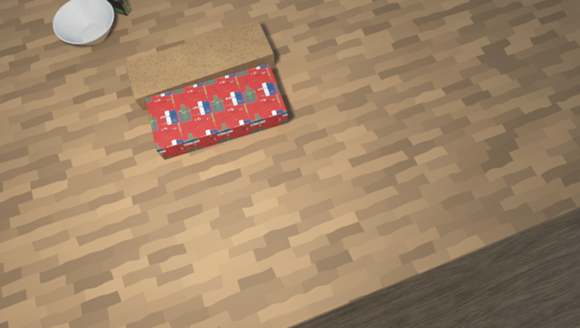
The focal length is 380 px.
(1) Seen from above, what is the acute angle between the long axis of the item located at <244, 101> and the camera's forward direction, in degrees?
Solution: 74°.
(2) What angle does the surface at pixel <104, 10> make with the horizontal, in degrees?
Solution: 53°.
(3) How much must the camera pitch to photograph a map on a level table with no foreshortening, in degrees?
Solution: 21°.
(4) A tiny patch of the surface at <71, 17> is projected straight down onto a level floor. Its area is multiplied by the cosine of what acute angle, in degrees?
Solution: 53°.
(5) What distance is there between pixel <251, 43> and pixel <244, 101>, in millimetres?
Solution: 109mm.
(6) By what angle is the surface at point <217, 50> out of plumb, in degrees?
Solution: 90°.
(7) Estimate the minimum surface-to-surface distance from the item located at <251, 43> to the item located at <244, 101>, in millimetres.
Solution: 4mm.
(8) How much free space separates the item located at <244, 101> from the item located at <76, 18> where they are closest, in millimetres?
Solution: 147mm.
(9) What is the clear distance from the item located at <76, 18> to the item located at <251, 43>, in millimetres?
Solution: 69mm.
